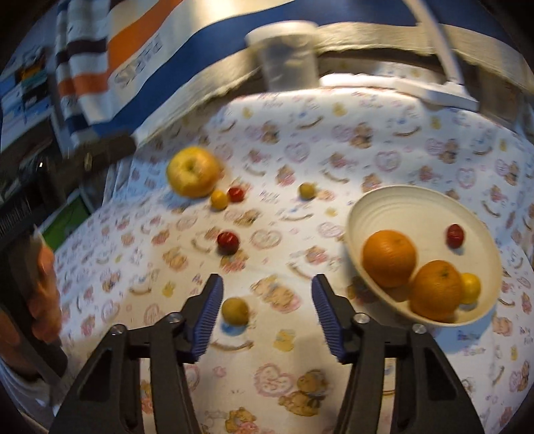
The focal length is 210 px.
the small red fruit seen at (227, 240) - width (m) = 0.024
front-most of the small orange fruit seen at (388, 252), the small red fruit seen at (227, 240) = small orange fruit
